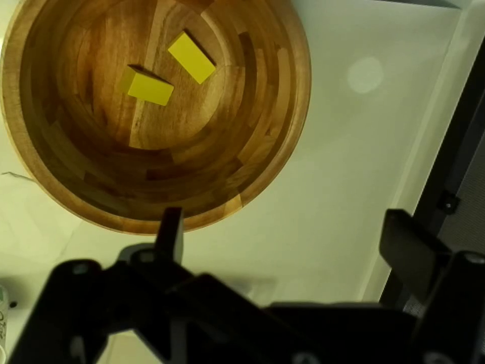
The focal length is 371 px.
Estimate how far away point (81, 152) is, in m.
0.435
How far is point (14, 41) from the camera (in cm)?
30.0
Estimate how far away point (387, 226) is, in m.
0.156
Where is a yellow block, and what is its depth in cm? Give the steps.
Position in the image: (149, 90)
Opposite edges: (122, 77), (169, 98)
Apparent size = sqrt((169 - 122)^2 + (98 - 77)^2) = 51 px
Physical size ≈ 6.4 cm
Distance = focal length * physical size / apparent size = 371 * 6.4 / 51 = 46.6 cm
